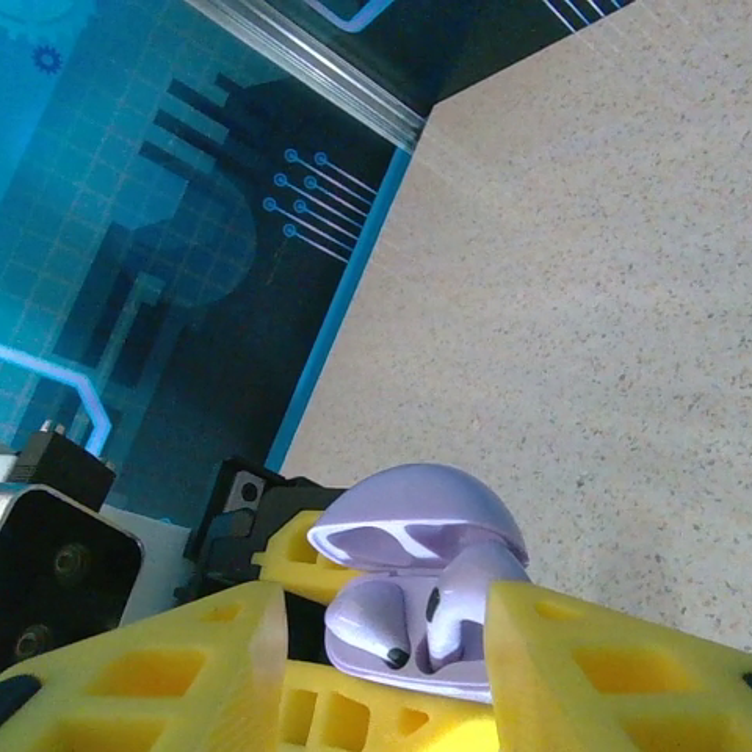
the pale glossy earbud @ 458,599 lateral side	Right
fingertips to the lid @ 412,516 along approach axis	20 millimetres
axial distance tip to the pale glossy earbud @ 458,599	6 millimetres
